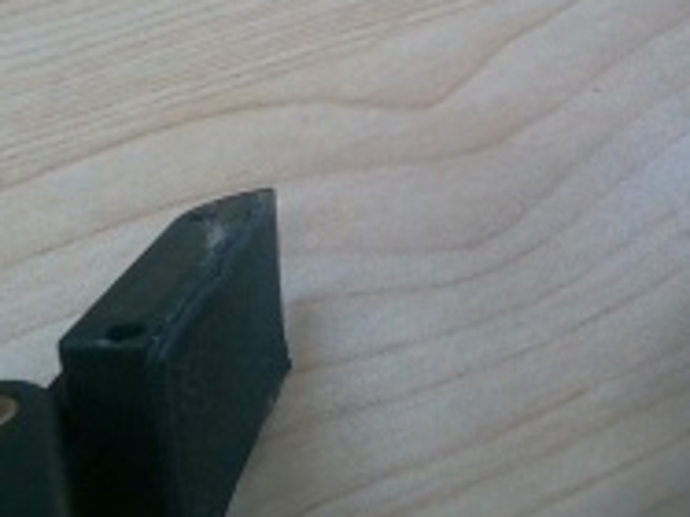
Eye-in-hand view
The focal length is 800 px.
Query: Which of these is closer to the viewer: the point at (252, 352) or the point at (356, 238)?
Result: point at (252, 352)
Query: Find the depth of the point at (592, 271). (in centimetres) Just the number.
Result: 10.8
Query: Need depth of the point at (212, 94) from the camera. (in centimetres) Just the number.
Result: 13.0
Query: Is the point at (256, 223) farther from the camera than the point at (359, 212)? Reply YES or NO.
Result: NO
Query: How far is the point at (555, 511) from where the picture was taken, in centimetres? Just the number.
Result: 9.6
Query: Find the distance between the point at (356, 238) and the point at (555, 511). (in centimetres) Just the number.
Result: 4.6
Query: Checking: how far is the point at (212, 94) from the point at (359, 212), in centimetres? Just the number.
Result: 3.3
